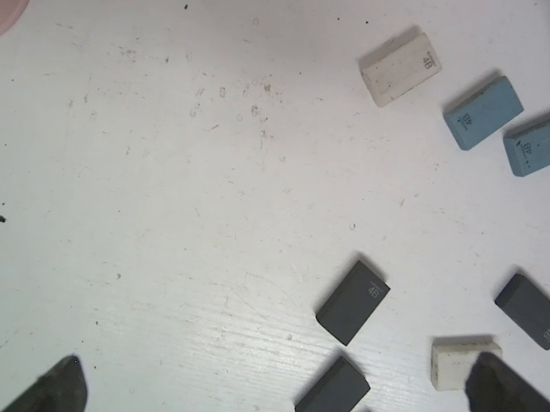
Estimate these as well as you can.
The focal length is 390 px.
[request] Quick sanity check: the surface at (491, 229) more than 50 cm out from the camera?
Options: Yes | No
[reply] No
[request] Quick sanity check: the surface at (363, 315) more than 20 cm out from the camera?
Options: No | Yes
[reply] Yes
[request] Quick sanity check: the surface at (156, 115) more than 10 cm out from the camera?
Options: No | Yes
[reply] Yes
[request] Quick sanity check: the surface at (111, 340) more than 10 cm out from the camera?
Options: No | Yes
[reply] Yes
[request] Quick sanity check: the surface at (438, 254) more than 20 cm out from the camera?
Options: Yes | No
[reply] Yes
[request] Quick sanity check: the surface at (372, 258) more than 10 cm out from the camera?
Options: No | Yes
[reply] Yes
